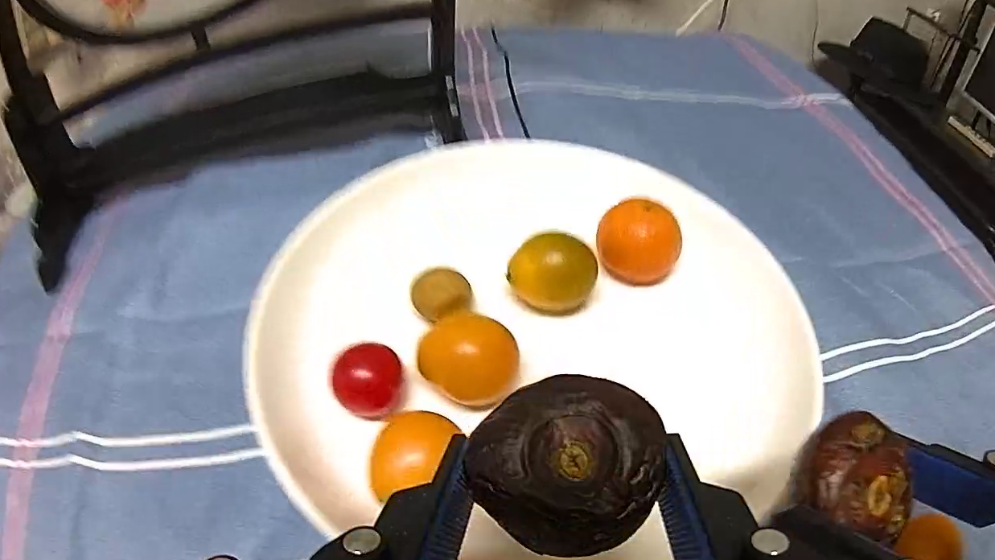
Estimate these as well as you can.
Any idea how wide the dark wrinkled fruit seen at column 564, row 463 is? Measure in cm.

4.3

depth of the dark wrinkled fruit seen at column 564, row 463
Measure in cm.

10.5

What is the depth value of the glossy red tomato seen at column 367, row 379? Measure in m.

0.178

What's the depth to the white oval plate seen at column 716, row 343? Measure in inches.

9.6

